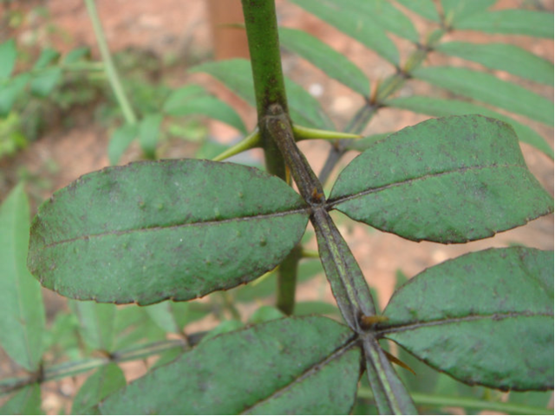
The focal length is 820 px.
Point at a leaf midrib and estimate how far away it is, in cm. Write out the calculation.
Pixel: (184, 224)
Opposite edges: (46, 245), (309, 209)
Apparent size = sqrt((309 - 46)**2 + (245 - 209)**2) = 265 px
Physical size ~ 3.9 cm
Distance from the camera = focal length * physical size / apparent size = 820 * 3.9 / 265 = 12.1 cm
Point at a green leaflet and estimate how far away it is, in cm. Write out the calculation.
Pixel: (163, 230)
Opposite edges: (30, 248), (306, 214)
Apparent size = sqrt((306 - 30)**2 + (248 - 214)**2) = 278 px
Physical size ~ 4.1 cm
Distance from the camera = focal length * physical size / apparent size = 820 * 4.1 / 278 = 12.1 cm
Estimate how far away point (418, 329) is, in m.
0.119
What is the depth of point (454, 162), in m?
0.127
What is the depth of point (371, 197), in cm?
12.7
